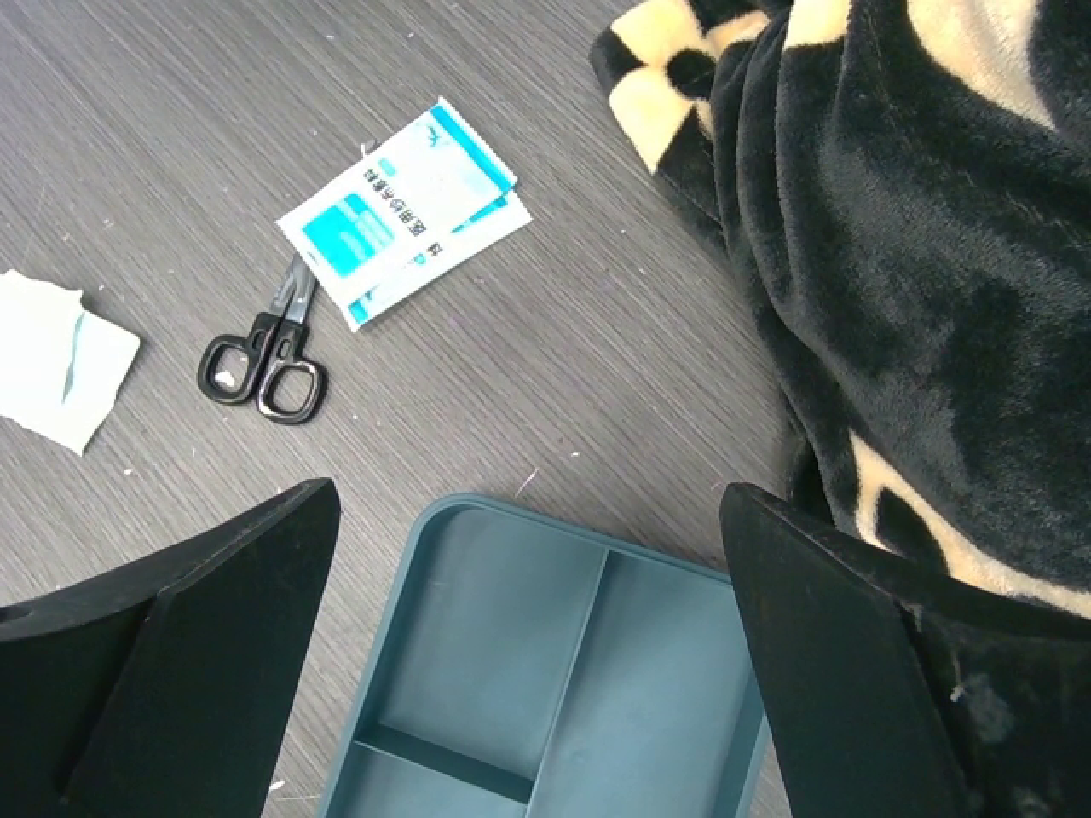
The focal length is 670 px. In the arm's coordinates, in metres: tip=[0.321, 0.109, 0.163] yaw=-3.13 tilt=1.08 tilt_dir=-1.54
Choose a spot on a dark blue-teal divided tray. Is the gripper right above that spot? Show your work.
Dark blue-teal divided tray: at (558, 672)
Spot straight below the gripper: (543, 523)
Gap right in the image ~ 0.005 m
Gap up in the image ~ -0.063 m
Image right, in the arm's axes = (cos(yaw), sin(yaw)) = (cos(-3.13), sin(-3.13)) = (-1.000, -0.012)
Image up, in the arm's axes = (-sin(yaw), cos(yaw)) = (0.012, -1.000)
Move = gap right * image right + gap up * image up = 0.005 * (-1.000, -0.012) + (-0.063) * (0.012, -1.000) = (-0.006, 0.063) m
Goal = tip + move = (0.321, 0.109) + (-0.006, 0.063) = (0.315, 0.172) m
Distance to move = sqrt((-0.006)**2 + 0.063**2) = 0.063 m
Lined up (within 0.02 m)? 0.063 >= 0.02, so no
